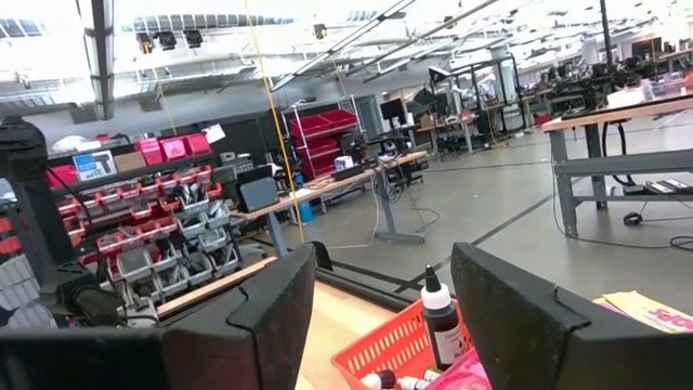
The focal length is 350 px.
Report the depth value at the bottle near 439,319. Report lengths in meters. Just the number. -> 0.34
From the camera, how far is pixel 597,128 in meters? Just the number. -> 2.61
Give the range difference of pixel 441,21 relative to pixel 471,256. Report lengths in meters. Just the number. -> 5.28
